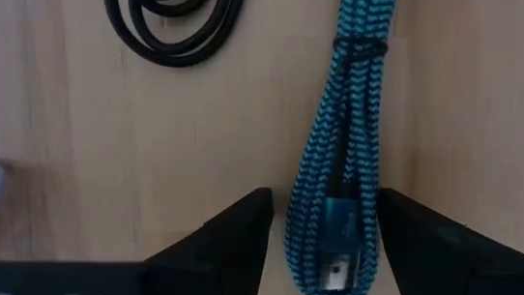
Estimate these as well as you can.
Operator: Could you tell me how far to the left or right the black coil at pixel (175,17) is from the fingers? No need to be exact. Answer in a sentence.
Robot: To line the gripper up with the black coil at pixel (175,17), it needs to move 48 millimetres to the left.
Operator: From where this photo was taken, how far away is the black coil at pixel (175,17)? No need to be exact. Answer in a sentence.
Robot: From where the picture was taken, the black coil at pixel (175,17) is about 94 millimetres away.
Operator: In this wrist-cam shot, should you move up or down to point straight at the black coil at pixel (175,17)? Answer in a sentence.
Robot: From the wrist cam's viewpoint, getting the tool on the black coil at pixel (175,17) means going up.
